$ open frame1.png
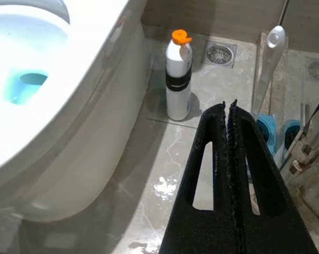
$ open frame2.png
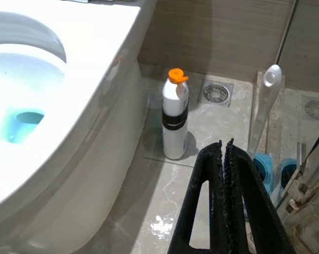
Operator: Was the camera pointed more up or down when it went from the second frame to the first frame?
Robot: down
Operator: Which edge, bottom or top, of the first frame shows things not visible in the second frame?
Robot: bottom
